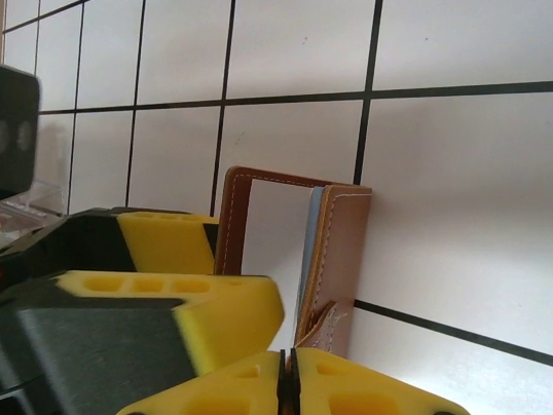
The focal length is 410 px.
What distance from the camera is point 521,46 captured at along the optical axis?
155 mm

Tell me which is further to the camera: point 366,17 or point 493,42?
point 366,17

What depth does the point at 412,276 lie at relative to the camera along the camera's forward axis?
0.179 metres

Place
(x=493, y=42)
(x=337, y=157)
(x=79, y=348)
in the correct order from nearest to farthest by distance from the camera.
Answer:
(x=79, y=348)
(x=493, y=42)
(x=337, y=157)

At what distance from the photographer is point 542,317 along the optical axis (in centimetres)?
14.8

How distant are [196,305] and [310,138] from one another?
0.442 feet

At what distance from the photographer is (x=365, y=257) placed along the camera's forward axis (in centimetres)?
19.3

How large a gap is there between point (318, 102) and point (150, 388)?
160 mm

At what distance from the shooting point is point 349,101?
201mm

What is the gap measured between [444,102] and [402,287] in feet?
0.270

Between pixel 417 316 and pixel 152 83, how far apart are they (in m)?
0.245

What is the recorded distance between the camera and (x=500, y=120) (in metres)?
0.159

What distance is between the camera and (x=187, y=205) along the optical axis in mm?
277

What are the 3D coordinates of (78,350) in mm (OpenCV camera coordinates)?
(-48, 35, 97)

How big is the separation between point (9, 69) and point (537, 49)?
0.609 feet

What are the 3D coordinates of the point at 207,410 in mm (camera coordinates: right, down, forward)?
(-12, 36, 71)

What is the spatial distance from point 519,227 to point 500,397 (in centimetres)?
6.7

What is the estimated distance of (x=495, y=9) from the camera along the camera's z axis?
0.529ft

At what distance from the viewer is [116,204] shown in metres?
0.333

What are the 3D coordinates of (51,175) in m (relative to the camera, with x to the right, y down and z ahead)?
(-0.226, -0.032, 0.410)

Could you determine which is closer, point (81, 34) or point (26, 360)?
point (26, 360)

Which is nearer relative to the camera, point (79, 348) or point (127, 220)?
point (79, 348)

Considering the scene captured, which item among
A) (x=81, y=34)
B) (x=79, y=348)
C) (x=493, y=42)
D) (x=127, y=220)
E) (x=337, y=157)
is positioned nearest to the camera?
(x=79, y=348)
